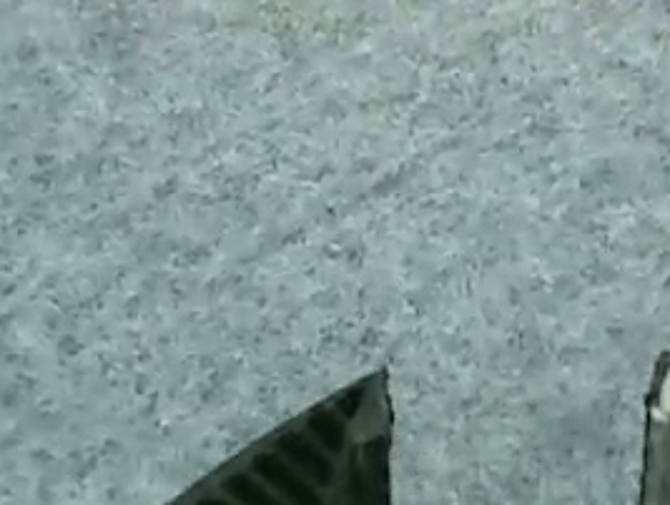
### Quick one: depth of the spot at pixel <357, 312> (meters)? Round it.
0.17m

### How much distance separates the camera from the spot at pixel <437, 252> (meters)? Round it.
0.17m

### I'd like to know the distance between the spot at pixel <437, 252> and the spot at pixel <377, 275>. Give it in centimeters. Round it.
1cm

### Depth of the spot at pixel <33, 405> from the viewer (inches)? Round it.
7in

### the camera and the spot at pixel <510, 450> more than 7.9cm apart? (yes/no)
yes

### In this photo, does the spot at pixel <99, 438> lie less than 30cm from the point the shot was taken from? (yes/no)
yes

